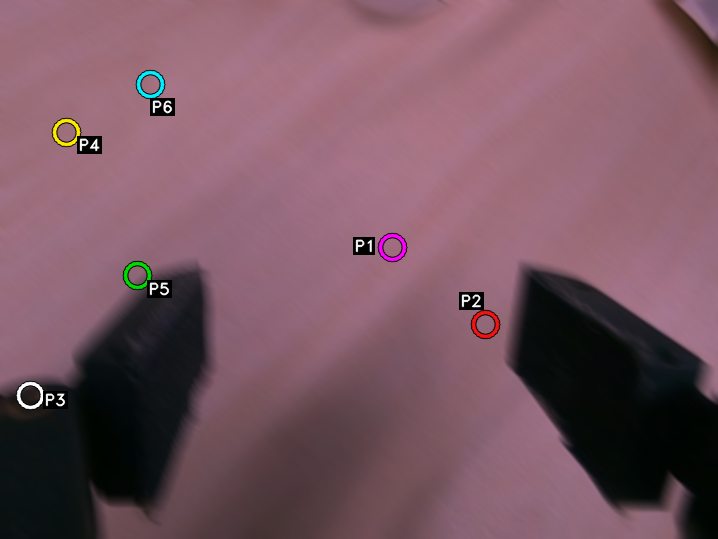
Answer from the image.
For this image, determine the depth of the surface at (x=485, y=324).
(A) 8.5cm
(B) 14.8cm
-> B
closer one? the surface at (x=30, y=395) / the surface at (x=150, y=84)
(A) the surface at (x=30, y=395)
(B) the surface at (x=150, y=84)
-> A
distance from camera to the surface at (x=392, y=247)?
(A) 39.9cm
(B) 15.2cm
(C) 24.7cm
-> B
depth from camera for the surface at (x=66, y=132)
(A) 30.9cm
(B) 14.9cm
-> B
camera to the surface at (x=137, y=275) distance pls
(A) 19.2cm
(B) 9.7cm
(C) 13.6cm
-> C
